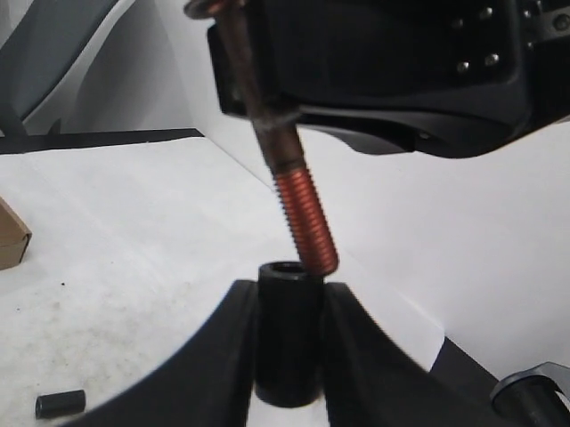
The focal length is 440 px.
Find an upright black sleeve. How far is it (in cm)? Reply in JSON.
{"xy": [289, 342], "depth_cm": 10.5}
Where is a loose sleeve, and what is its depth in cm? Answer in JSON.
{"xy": [61, 403], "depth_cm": 34.9}
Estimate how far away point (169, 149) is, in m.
0.81
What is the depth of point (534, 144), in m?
0.61
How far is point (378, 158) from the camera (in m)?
0.74
